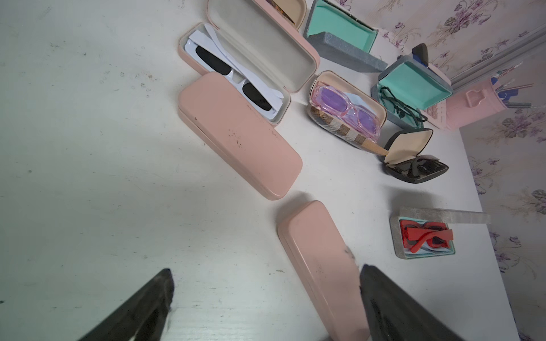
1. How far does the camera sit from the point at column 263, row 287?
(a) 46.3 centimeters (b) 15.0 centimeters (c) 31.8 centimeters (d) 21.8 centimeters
d
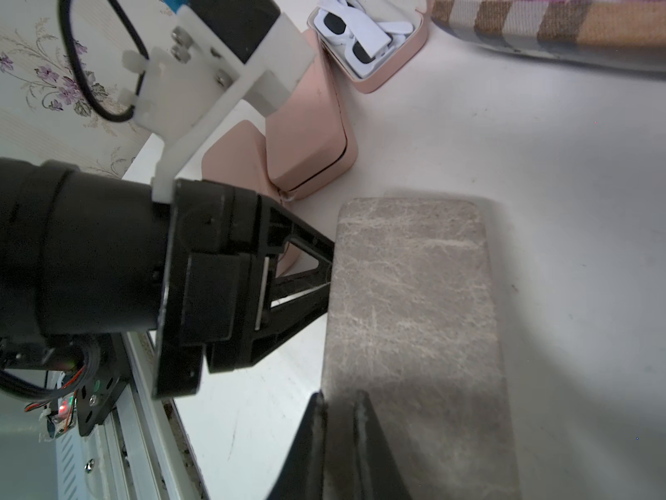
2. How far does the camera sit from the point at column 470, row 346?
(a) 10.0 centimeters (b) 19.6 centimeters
a
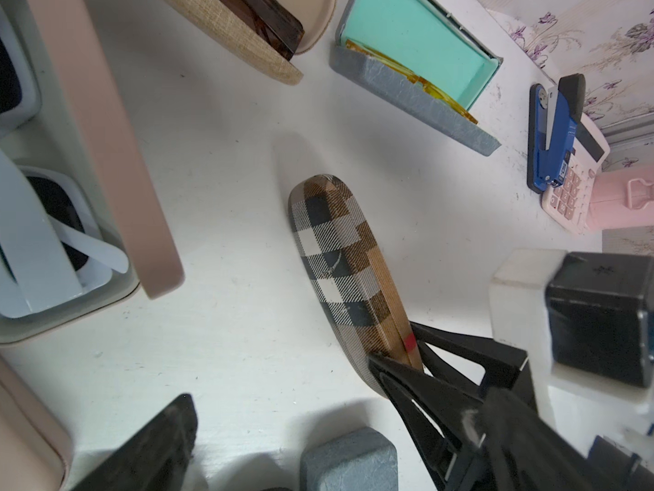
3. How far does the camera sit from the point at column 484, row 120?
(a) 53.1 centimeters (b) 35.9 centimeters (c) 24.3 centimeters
b
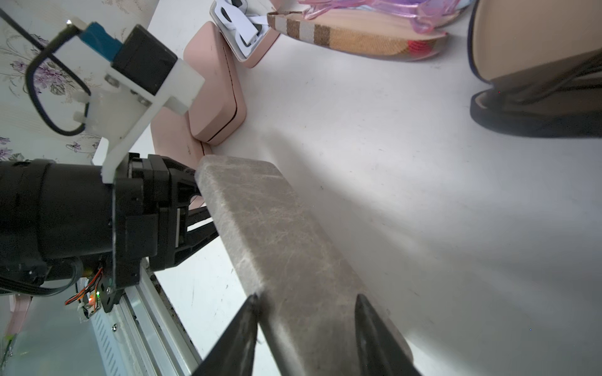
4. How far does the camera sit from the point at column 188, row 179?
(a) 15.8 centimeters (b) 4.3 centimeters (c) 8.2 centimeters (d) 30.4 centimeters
a
